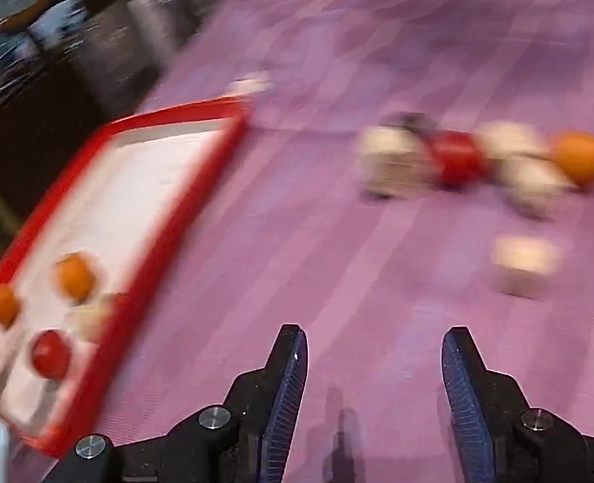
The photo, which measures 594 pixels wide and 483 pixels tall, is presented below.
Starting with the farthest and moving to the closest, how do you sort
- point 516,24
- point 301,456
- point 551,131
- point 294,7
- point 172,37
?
point 172,37, point 294,7, point 516,24, point 551,131, point 301,456

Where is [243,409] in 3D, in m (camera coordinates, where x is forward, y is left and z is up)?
(0.086, 0.012, -0.036)

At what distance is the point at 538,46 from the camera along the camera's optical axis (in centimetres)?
29.5

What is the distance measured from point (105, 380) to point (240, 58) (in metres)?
0.369

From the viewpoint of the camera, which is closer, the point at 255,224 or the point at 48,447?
the point at 48,447

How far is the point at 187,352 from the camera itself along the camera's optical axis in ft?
0.738

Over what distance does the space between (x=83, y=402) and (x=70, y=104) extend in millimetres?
1148

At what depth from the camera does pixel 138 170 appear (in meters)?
0.385

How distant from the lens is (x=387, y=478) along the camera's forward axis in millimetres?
146

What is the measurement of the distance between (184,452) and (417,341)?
133mm

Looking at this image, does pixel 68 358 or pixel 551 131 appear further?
pixel 68 358

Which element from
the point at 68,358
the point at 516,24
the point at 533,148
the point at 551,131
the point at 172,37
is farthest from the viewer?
the point at 172,37

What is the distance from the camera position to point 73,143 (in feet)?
3.767

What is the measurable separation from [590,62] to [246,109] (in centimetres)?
28.0

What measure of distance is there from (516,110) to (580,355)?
173 millimetres

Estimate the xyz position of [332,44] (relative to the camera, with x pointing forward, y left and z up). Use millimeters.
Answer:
(387, -30, 194)

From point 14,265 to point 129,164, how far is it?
15.6 centimetres

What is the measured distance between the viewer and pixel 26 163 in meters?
1.070

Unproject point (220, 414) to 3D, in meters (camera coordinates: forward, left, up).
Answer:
(0.083, 0.017, -0.036)

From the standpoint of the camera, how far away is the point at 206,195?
0.996ft

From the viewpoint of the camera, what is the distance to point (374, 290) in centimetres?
20.8

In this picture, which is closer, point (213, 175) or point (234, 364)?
point (234, 364)

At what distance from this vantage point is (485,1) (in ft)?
1.281
